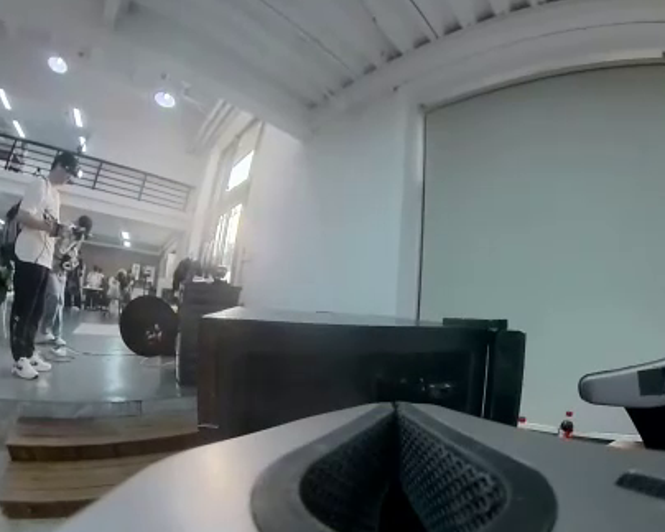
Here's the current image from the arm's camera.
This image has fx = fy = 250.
Prompt: Which sits in front relative to the camera, the fridge at pixel 330,359 or the point at 534,74? Return JSON.
Response: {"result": "fridge at pixel 330,359"}

Prompt: So how far is the point at 379,144 from the fridge at pixel 330,359? (Unit: cm) A rough figure will do. Return JSON.
Response: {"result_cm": 188}

Prompt: camera to the point at 623,295 distance pls
(Unit: cm) A rough figure will do. Return JSON.
Response: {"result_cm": 69}

